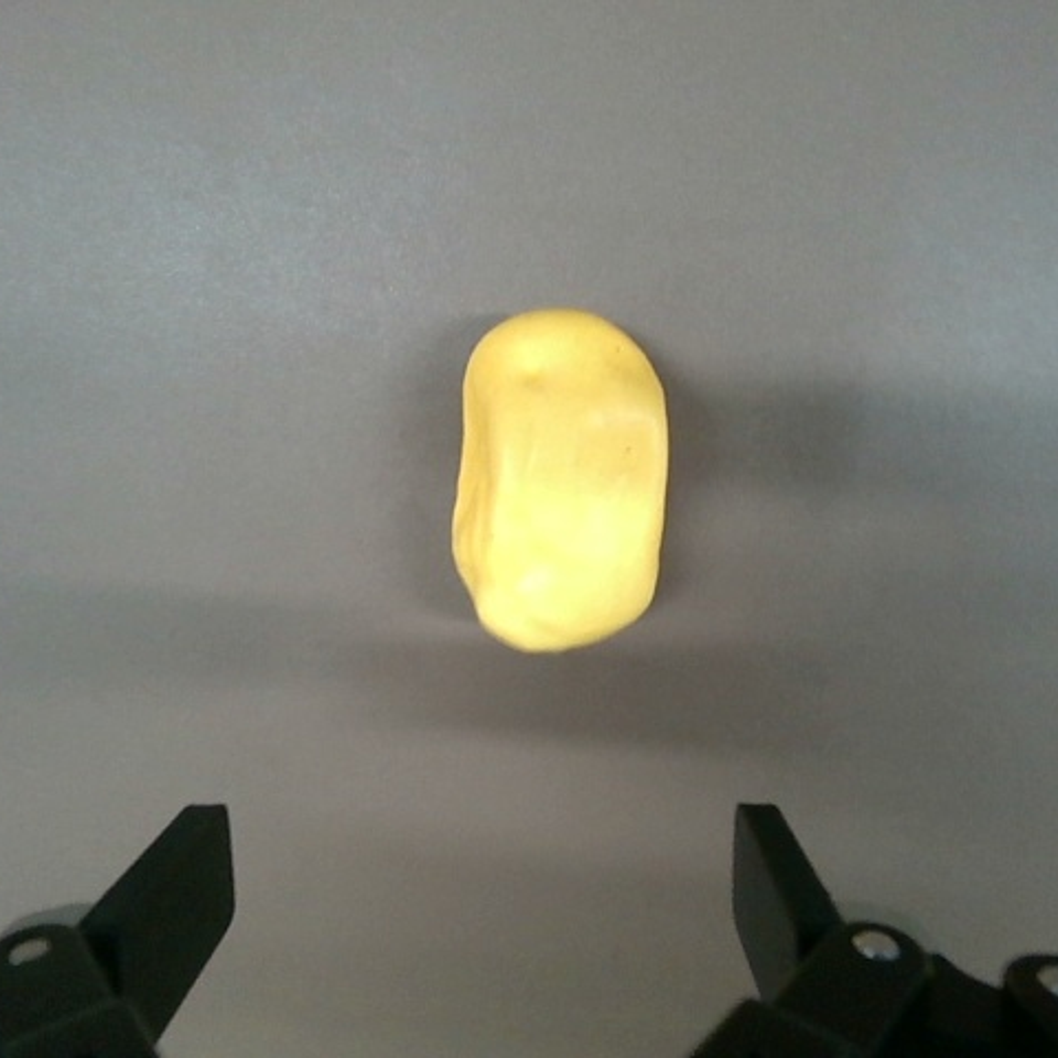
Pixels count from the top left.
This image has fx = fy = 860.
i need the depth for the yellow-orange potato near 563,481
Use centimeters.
Around 18.5 centimeters
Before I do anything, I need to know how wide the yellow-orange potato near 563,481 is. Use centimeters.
Around 4.7 centimeters
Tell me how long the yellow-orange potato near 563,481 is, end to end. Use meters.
Around 0.079 meters
